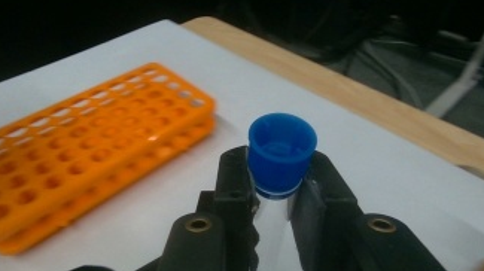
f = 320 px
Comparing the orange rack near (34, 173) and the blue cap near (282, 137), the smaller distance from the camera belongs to the blue cap.
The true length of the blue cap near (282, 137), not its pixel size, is 0.9in.
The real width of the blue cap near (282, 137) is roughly 0.6in.
